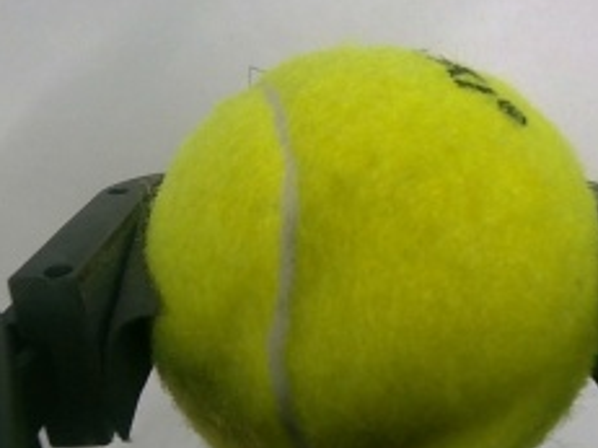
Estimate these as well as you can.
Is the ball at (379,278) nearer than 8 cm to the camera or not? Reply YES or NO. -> YES
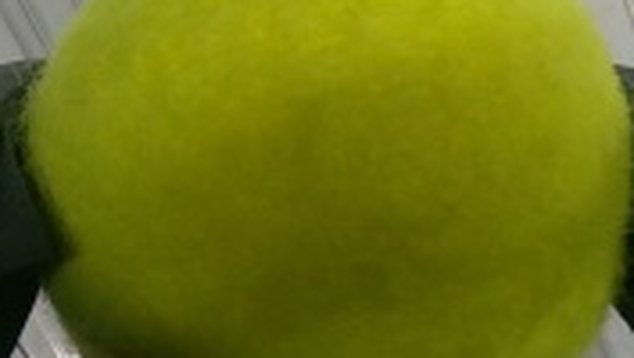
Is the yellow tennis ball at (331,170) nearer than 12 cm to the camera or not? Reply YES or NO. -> YES
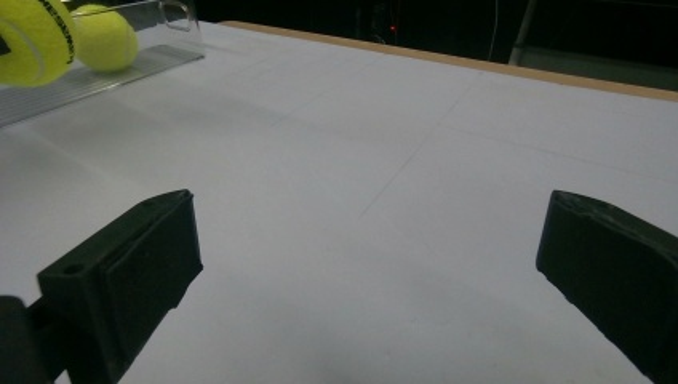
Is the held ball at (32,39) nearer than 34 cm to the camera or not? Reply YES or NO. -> YES
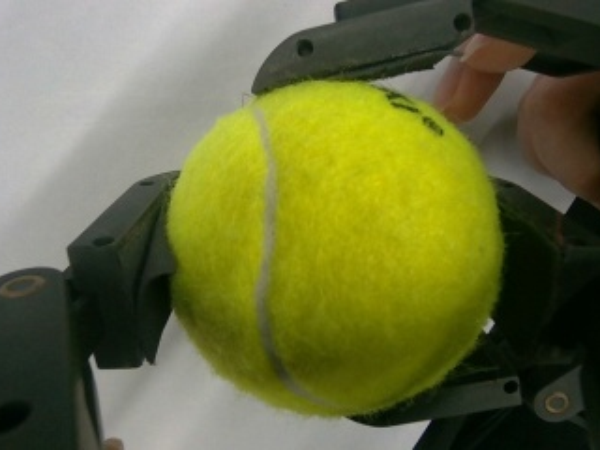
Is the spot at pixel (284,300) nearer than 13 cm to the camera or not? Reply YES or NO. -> YES
